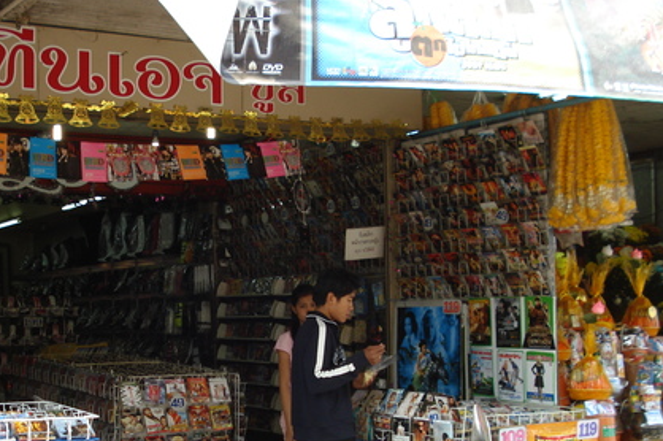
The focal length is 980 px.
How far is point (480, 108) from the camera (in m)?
6.816
